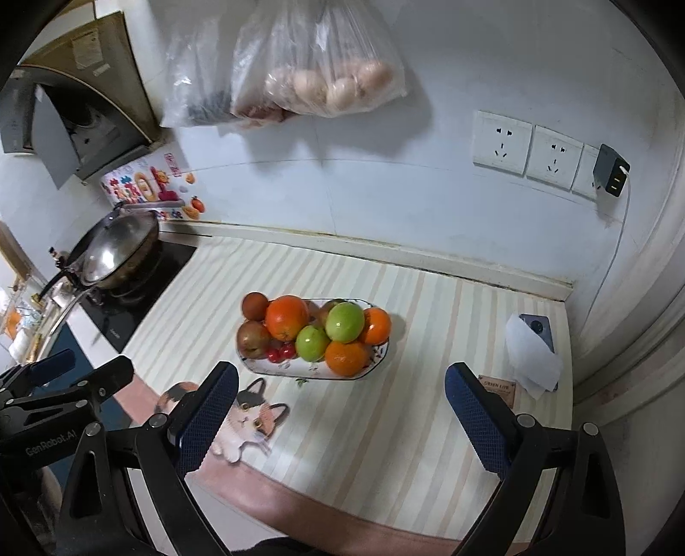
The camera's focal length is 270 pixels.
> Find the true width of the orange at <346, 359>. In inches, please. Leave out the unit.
2.7
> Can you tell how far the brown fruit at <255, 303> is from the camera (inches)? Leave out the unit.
17.8
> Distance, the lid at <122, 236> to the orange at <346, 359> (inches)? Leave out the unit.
26.5
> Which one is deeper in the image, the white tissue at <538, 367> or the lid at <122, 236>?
lid
